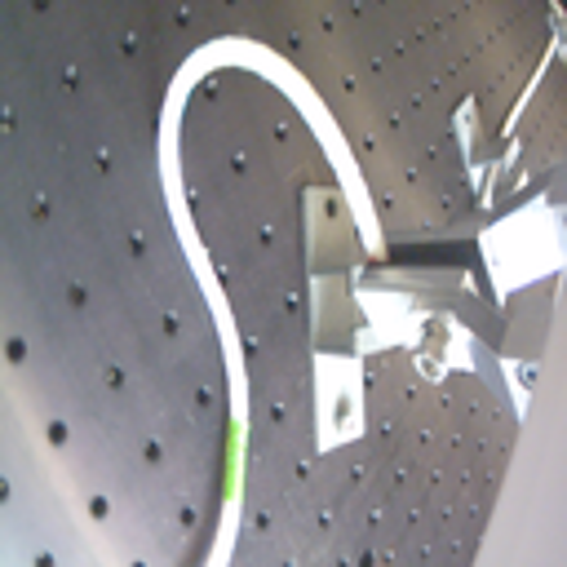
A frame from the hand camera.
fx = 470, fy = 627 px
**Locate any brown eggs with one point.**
I can't find the brown eggs in this picture.

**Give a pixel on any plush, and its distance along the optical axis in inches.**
The camera can't see the plush from here.

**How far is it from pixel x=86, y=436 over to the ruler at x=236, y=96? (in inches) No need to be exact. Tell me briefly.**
I can't spot any ruler.

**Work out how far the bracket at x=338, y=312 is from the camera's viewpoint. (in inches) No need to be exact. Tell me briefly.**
Around 8 inches.

